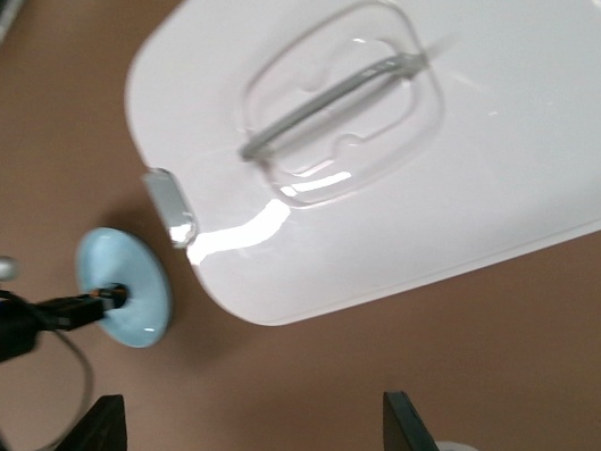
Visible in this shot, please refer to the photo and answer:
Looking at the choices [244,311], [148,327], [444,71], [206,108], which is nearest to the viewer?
[444,71]

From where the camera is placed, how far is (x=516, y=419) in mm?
414

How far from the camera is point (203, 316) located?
1.903 ft

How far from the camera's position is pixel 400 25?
0.801 ft

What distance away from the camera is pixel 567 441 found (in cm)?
39.7

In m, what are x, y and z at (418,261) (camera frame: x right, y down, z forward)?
(0.071, 0.022, 0.268)

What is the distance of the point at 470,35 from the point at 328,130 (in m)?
0.092

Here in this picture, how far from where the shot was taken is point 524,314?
39.1cm

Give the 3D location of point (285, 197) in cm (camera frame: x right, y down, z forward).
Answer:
(-1.0, -1.9, 30.2)

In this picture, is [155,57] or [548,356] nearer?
[155,57]

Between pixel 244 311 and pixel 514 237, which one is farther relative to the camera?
pixel 244 311

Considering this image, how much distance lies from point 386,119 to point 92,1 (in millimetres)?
473

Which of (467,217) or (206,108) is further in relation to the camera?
(206,108)

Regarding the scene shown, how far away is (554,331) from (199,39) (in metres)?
0.371

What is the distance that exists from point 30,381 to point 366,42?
38.18 inches

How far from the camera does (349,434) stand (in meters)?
0.511

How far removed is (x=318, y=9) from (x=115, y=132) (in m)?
0.406

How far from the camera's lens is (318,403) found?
0.522 m

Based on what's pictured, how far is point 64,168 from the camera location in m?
0.650

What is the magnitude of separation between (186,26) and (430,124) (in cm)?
18.1

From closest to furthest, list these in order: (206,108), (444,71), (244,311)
(444,71), (206,108), (244,311)

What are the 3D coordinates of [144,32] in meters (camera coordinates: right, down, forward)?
(-0.183, -0.227, 0.516)

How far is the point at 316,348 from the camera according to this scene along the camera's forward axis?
1.652 ft
